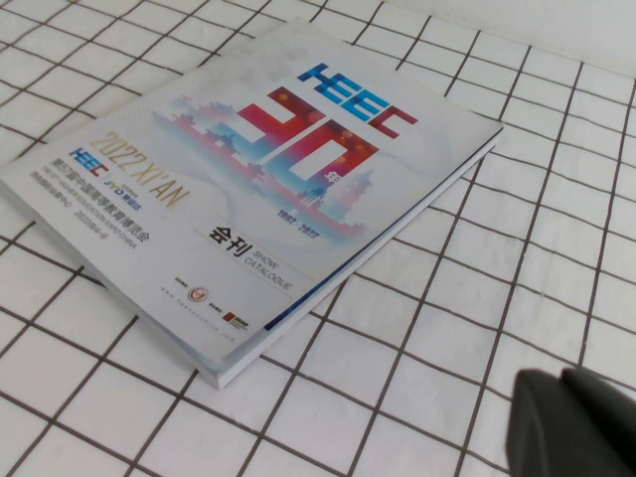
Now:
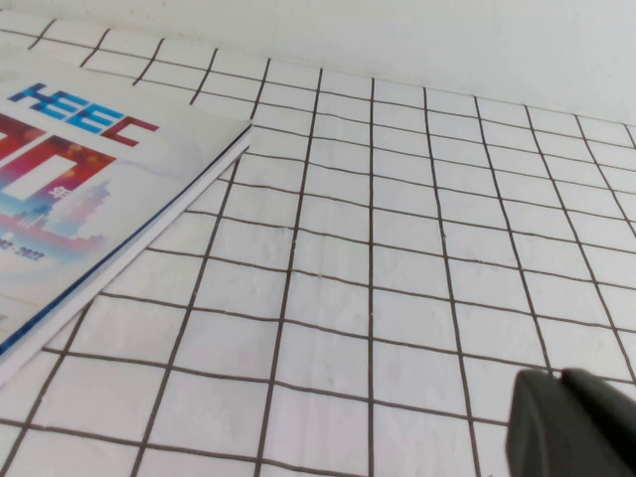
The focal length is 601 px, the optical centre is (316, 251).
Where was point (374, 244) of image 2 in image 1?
[601, 271]
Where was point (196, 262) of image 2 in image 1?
[432, 259]
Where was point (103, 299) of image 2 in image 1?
[356, 279]
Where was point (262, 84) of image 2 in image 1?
[518, 75]
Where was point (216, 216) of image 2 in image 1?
[454, 215]
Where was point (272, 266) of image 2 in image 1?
[499, 276]
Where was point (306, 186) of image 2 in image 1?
[544, 197]
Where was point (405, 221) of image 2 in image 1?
out of view
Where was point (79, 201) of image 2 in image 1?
[348, 188]
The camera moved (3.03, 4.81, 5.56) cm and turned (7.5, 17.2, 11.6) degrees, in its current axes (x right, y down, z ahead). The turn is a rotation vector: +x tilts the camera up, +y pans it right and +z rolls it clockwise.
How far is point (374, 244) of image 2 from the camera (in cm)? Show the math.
Match in image 1: (601, 271)
Lens distortion: small
With the camera's turn undone = (601, 271) rotated by (-7.5, -17.2, -11.6) degrees = (410, 309)
Disparity in y = 309 - 244 = 65 px
Pixels from centre = 309 - 251 = 58 px
Depth = (focal length · move down - pixels from centre · move ahead) / disparity = (601 · 4.81 - 58 · 5.56) / 65 = (2890.81 - 322.48) / 65 = 2568.33 / 65 = 39.5 cm
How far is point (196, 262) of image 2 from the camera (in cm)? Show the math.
Match in image 1: (432, 259)
Lens distortion: small
With the camera's turn undone = (432, 259) rotated by (-7.5, -17.2, -11.6) degrees = (258, 333)
Disparity in y = 333 - 262 = 71 px
Pixels from centre = 333 - 251 = 82 px
Depth = (focal length · move down - pixels from centre · move ahead) / disparity = (601 · 4.81 - 82 · 5.56) / 71 = (2890.81 - 455.92) / 71 = 2434.89 / 71 = 34.3 cm
